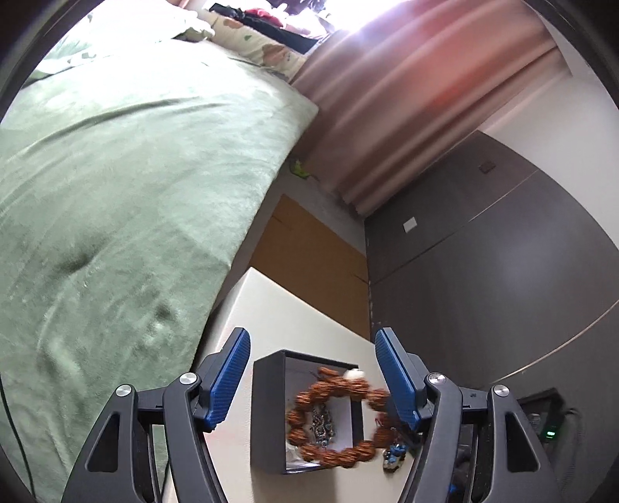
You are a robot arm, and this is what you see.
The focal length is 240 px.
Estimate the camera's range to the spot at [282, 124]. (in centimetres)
around 66.3 centimetres
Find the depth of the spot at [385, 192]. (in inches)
around 59.3 inches
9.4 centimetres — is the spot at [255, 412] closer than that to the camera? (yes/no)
no
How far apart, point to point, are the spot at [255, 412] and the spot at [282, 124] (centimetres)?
around 76.3 centimetres
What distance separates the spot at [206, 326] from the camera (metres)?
around 0.260 metres
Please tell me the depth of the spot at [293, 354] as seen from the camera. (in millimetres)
around 208 millimetres
